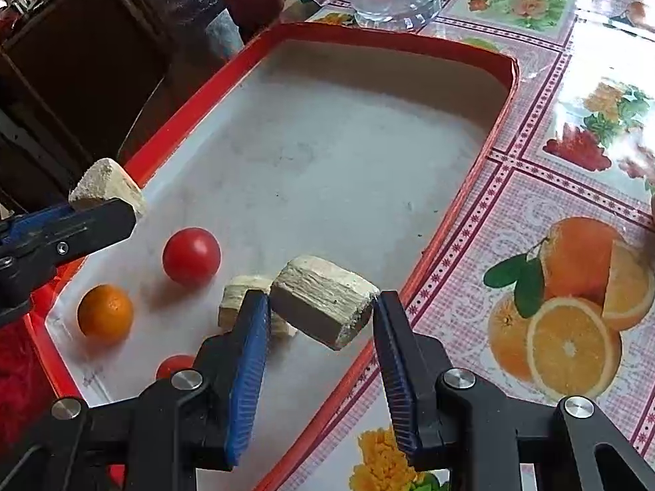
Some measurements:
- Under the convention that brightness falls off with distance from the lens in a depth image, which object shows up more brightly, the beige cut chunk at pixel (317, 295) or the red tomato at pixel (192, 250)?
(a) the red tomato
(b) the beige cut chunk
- (b)
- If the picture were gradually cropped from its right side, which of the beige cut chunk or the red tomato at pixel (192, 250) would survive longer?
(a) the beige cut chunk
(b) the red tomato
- (b)
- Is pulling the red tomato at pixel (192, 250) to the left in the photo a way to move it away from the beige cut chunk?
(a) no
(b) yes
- (b)
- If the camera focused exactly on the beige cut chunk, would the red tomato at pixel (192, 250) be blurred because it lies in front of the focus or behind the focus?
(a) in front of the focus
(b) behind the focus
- (b)
